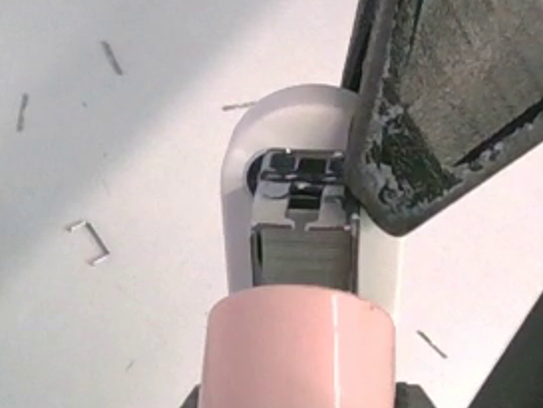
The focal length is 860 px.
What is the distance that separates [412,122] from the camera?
108 mm

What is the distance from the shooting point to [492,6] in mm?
105

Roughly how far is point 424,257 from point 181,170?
0.08m

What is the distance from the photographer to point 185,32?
0.29 metres

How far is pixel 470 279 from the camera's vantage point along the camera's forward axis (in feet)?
0.93

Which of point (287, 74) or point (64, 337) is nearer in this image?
point (64, 337)

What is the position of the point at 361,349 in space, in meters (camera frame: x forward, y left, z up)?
(0.112, -0.012, -0.019)

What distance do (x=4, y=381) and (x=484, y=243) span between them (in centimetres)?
15.8

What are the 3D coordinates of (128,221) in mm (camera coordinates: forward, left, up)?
(264, 43, -6)

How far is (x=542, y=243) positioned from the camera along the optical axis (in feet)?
0.96

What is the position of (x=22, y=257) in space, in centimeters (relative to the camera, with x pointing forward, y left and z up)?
(25.4, 7.2, -1.6)

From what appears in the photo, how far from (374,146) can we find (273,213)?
0.059 feet

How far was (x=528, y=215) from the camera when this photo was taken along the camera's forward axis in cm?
29.6

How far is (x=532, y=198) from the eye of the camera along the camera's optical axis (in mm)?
299

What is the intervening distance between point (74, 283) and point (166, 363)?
35 mm

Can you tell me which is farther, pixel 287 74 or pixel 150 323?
pixel 287 74

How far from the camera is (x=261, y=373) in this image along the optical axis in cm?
10.8

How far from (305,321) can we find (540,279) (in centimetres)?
19.7

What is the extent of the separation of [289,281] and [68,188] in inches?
6.32

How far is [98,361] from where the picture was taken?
24.7 centimetres
